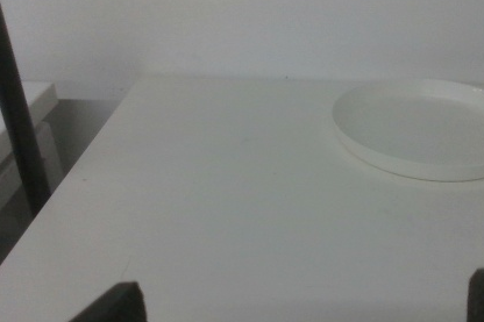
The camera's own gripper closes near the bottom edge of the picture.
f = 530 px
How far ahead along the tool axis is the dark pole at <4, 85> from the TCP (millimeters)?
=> About 286 millimeters, forward only.
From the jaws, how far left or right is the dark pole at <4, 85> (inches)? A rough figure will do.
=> For the dark pole at <4, 85>: 8 inches to the left.
